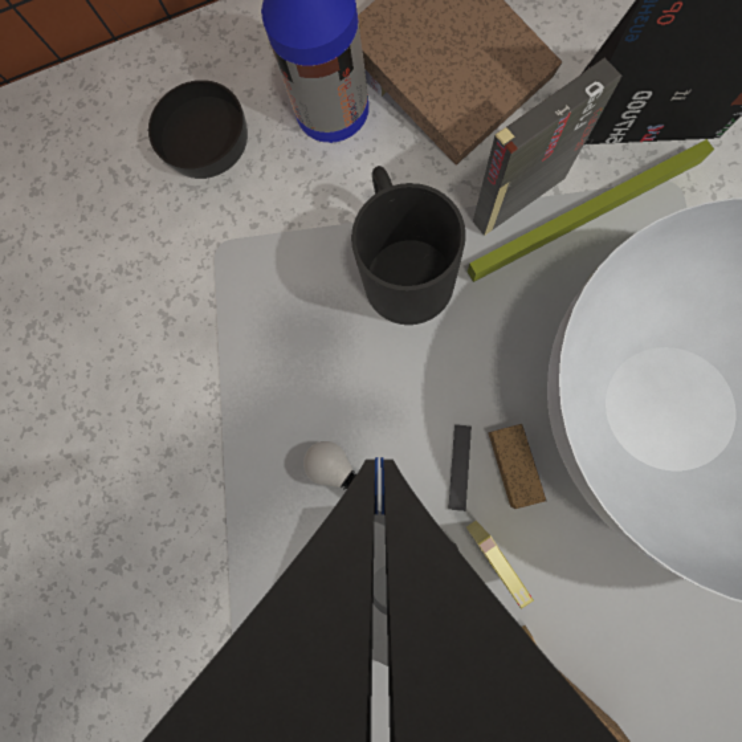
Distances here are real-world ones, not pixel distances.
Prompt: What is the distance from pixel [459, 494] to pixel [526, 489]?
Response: About 2.0 in

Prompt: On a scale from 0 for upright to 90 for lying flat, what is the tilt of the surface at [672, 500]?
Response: About 55°

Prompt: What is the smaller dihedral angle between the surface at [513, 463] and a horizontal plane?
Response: About 0°

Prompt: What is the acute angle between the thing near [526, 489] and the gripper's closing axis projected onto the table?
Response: About 75°

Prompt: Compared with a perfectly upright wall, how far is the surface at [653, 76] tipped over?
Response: About 0°

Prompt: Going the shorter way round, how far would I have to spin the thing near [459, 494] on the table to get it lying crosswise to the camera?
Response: About 84°

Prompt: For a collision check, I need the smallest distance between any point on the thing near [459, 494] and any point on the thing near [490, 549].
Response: About 0.4 in

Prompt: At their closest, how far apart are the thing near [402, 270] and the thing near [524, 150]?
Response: About 1.4 in

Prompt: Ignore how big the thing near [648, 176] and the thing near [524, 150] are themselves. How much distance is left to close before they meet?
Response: About 0.8 in

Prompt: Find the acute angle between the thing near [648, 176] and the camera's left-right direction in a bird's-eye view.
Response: About 27°

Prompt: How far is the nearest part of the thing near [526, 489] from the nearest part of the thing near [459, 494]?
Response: About 0.5 in

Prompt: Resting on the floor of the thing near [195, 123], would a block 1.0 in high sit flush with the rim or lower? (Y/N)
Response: N

